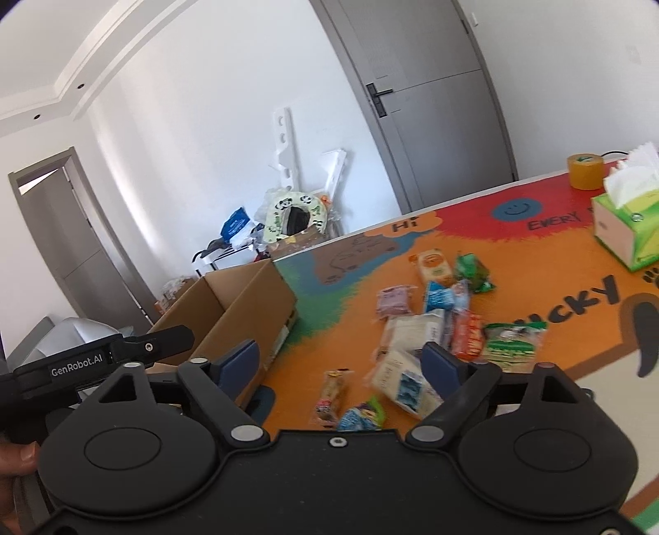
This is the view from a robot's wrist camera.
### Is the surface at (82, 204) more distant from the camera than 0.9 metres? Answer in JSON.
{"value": true}

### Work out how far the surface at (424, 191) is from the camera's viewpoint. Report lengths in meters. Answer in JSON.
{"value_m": 1.92}

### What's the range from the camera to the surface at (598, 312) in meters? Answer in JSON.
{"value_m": 0.22}

